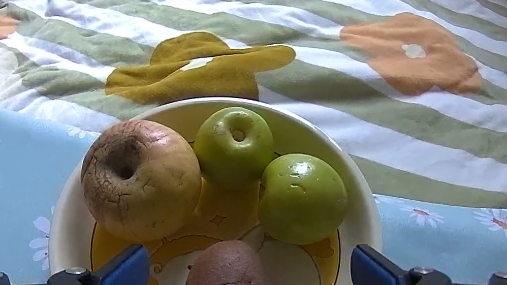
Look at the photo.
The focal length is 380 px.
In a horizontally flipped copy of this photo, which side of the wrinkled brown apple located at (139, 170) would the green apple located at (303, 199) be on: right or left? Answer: left
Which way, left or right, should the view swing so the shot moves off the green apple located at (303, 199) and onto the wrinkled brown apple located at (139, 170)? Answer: left
